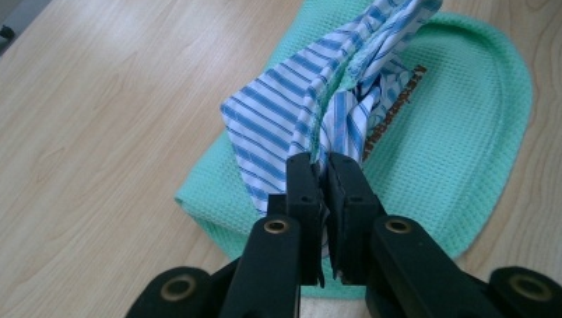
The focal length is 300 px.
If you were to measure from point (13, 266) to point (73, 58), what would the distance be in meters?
0.190

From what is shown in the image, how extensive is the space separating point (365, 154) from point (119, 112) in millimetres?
190

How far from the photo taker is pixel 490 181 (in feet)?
0.458

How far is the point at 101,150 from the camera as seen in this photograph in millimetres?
225

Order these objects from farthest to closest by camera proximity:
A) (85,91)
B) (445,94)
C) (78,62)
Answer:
(78,62)
(85,91)
(445,94)

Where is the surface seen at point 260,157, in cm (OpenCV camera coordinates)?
(-0.8, -0.1, 12.5)

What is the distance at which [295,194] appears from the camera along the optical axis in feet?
0.261

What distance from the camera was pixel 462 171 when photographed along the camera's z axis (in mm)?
145

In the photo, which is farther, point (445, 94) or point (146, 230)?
point (146, 230)

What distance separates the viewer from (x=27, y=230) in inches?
8.37

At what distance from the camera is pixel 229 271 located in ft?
0.226

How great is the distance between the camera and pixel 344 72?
0.398 ft

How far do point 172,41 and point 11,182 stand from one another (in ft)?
0.553

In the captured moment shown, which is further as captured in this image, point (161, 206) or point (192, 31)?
point (192, 31)

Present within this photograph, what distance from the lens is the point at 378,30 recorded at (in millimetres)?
123

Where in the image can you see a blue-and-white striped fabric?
[298, 112]

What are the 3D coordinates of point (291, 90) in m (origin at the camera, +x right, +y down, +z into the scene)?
(0.005, -0.031, 0.135)

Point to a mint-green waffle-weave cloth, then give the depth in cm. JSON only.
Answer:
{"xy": [450, 154], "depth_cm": 14.9}

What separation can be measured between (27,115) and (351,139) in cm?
30.3
